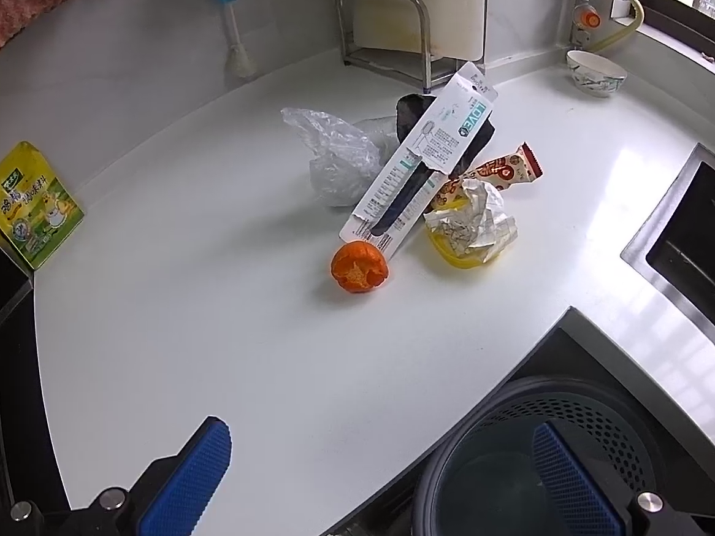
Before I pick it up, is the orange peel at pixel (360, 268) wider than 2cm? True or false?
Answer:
true
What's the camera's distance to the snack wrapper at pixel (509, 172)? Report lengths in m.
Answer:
0.33m
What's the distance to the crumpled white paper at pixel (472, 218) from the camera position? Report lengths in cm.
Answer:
30cm
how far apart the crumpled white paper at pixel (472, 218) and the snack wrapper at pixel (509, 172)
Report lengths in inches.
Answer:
3in
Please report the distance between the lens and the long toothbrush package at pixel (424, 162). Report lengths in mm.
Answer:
321mm
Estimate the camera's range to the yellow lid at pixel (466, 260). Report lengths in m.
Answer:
0.32m
